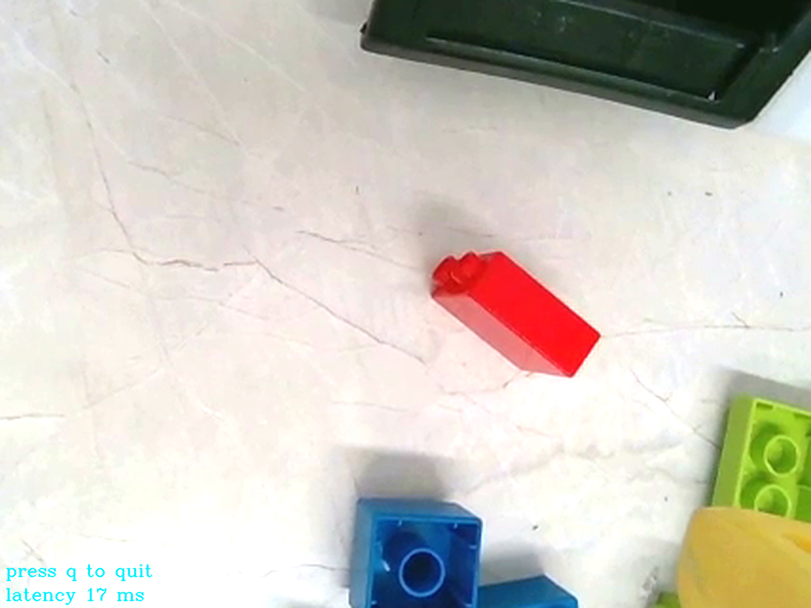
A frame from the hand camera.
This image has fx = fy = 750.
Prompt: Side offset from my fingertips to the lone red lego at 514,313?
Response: Right 58 mm

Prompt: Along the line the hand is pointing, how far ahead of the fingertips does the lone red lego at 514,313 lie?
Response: Roughly 109 mm

